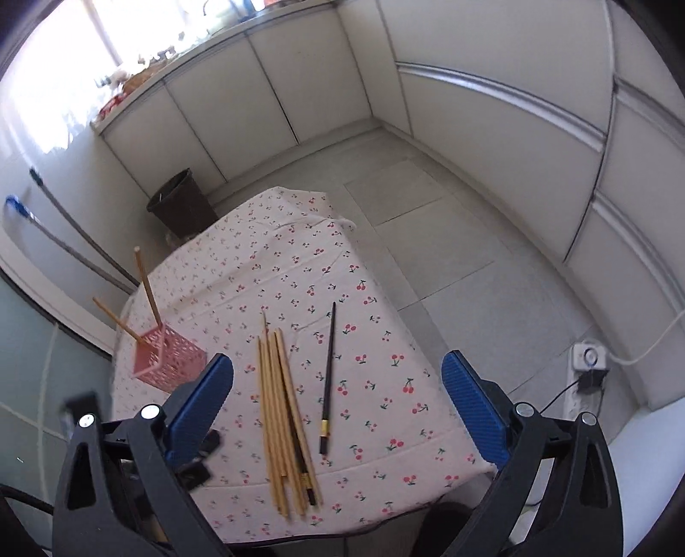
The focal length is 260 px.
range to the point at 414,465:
21.4 cm
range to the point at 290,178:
115.3 cm
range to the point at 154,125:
80.4 cm
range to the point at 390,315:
32.8 cm
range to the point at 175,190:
84.6 cm
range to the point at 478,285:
58.0 cm
